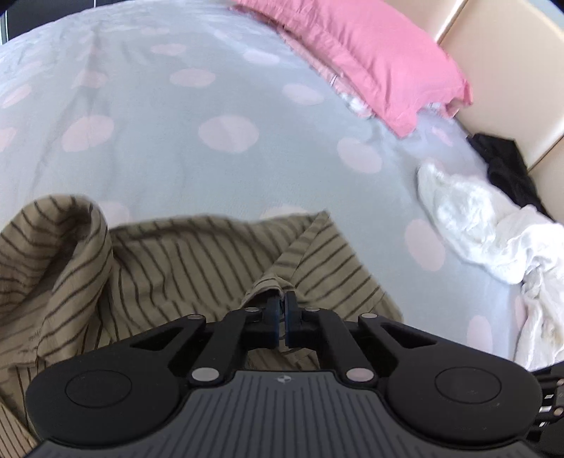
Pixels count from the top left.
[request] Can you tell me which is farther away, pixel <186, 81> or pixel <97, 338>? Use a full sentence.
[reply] Comparing pixel <97, 338> and pixel <186, 81>, the more distant object is pixel <186, 81>.
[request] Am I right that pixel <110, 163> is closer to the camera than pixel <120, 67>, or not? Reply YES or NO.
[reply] YES
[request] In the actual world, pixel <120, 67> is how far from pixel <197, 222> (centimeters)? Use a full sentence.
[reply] Measured point to point, pixel <120, 67> and pixel <197, 222> are 35.9 cm apart.
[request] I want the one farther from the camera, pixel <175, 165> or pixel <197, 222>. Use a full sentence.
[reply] Of the pair pixel <175, 165> and pixel <197, 222>, the one farther out is pixel <175, 165>.
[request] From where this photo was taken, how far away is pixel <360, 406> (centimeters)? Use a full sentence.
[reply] Looking through the camera, pixel <360, 406> is about 4.8 cm away.
